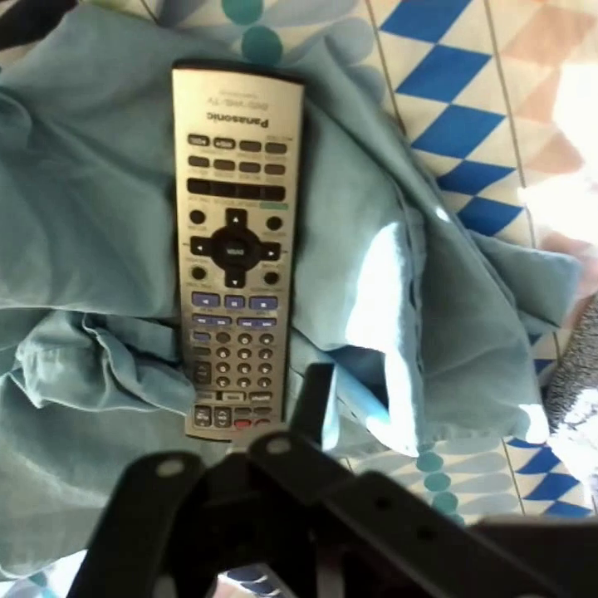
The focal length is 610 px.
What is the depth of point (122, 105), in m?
0.243
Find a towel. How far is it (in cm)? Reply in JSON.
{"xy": [50, 380], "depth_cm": 26.3}
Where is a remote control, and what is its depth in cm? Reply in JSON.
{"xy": [238, 106], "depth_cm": 23.4}
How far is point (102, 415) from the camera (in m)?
0.323
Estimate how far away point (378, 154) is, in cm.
25.9
